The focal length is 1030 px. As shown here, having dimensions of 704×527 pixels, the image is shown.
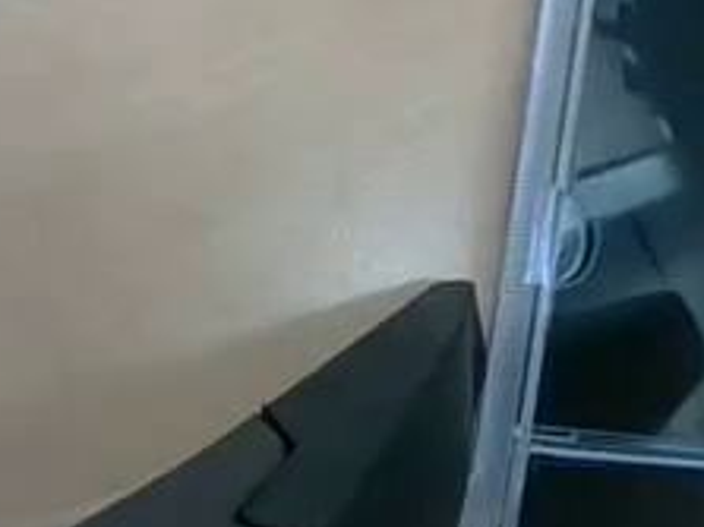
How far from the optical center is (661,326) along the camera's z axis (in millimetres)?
123

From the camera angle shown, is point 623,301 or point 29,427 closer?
point 29,427

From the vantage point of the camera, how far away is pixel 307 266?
0.327 ft

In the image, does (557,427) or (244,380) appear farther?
(557,427)

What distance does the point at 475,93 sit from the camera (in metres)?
0.110

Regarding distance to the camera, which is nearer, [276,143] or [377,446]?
[377,446]

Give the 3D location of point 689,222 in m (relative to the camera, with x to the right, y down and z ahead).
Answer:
(0.042, -0.005, 0.124)

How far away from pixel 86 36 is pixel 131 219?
0.016m

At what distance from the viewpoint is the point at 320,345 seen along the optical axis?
10.0 centimetres

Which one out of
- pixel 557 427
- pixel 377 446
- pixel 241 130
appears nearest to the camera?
pixel 377 446

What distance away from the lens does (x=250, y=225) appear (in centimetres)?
9.7

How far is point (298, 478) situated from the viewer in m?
0.069

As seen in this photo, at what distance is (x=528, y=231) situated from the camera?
0.378 ft

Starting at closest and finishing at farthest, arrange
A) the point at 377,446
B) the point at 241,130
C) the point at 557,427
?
the point at 377,446 → the point at 241,130 → the point at 557,427

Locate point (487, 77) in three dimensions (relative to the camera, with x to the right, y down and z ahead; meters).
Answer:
(0.015, -0.020, 0.110)

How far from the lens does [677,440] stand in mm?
124

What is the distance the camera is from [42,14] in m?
0.089

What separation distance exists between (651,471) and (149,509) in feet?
0.246

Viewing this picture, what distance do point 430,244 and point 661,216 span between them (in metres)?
0.034

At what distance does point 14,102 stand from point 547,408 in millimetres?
64

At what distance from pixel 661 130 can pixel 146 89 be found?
0.063 meters

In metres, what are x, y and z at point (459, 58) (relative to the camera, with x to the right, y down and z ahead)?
(0.011, -0.022, 0.108)

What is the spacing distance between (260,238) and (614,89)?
0.049 m
